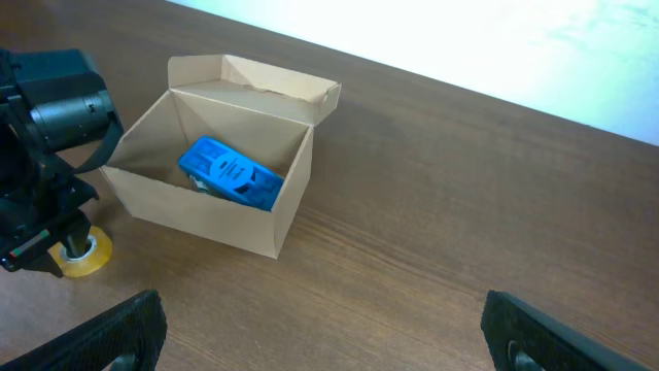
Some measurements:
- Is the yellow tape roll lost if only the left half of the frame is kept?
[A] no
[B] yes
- [A] no
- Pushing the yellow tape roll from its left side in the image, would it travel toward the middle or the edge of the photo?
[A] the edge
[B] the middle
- [B] the middle
